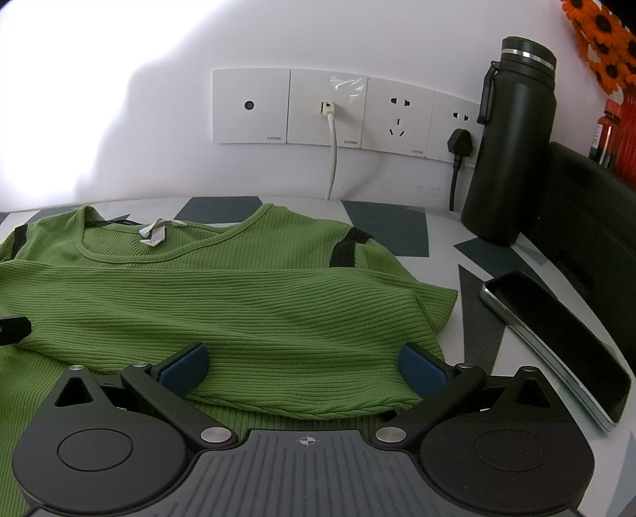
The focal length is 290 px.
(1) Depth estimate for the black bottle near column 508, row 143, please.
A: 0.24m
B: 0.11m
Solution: A
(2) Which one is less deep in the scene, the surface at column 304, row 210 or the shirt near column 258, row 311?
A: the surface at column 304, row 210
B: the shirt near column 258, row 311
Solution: B
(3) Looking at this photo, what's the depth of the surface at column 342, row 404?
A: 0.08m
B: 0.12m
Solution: B
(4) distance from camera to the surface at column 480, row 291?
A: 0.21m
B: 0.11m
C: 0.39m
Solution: A
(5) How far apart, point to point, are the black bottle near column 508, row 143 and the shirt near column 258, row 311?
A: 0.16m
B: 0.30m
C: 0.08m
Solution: B
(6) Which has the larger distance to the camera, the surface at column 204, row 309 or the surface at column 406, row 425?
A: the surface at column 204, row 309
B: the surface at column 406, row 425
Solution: A
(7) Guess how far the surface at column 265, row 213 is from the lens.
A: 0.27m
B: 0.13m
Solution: A
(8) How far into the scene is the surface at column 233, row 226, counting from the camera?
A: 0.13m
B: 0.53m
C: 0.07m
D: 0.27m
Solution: D
